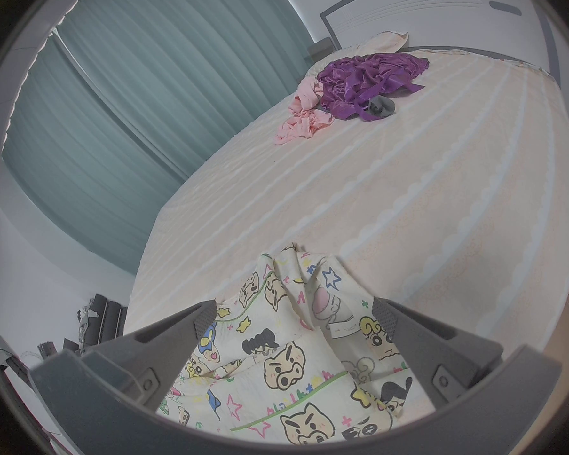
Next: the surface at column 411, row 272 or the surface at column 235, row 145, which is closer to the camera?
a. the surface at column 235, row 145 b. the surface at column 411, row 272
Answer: b
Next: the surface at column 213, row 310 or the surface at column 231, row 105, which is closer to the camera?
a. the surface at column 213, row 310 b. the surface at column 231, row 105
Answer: a
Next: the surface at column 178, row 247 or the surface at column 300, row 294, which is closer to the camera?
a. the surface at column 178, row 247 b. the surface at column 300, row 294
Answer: b
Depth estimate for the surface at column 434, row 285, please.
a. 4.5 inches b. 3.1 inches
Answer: a
